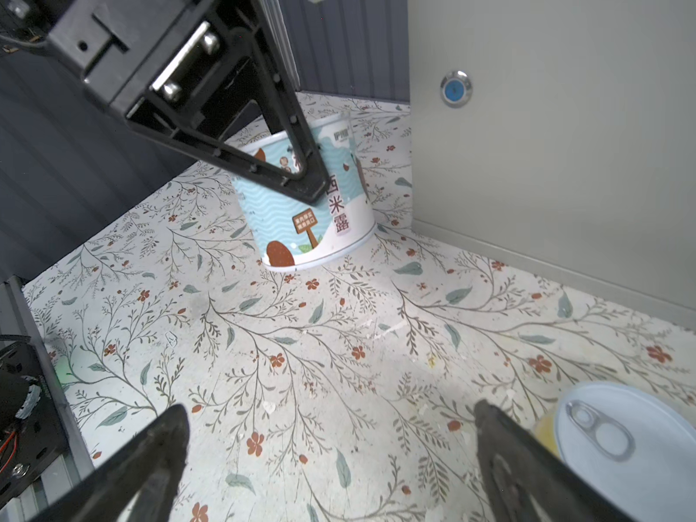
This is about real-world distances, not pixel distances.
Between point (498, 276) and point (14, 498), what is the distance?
1.750 feet

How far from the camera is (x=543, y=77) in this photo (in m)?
0.206

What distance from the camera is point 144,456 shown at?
7.2 cm

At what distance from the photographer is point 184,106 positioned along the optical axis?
105 millimetres

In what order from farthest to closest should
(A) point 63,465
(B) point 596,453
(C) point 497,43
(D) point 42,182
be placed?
(D) point 42,182
(A) point 63,465
(C) point 497,43
(B) point 596,453

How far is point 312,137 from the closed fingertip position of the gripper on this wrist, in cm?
10.3

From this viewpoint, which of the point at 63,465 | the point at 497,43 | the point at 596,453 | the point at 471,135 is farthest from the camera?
the point at 63,465

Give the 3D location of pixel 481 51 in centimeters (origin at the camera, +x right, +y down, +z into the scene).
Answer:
(9.7, -14.3, 21.6)

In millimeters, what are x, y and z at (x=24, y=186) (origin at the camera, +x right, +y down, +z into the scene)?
(-561, -120, 476)

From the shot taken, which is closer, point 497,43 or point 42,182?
point 497,43

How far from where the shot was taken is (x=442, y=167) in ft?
0.987

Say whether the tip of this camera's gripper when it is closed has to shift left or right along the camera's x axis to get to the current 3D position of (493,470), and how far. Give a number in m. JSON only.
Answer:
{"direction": "right", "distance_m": 0.048}

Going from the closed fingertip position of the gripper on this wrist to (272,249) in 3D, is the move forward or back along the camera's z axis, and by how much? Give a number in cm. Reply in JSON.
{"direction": "forward", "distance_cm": 5.9}

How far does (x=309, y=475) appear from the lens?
24.7cm

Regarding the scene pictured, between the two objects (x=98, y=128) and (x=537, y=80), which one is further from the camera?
(x=98, y=128)

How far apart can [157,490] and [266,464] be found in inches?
8.18

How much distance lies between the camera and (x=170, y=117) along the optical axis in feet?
0.328

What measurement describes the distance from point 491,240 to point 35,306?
26.33 inches

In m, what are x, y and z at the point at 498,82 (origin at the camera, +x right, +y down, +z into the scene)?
(0.112, -0.126, 0.223)

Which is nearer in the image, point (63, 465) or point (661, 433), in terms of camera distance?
point (661, 433)

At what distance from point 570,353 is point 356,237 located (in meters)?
0.241

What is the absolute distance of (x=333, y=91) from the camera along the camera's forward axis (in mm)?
764

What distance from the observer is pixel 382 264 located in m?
0.369

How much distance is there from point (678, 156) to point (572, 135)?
0.057m

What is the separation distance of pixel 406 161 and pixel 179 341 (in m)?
0.416

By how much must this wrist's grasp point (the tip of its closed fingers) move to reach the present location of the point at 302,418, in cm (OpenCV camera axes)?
(-3.8, 8.9, 18.0)

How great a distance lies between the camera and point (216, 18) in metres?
0.094
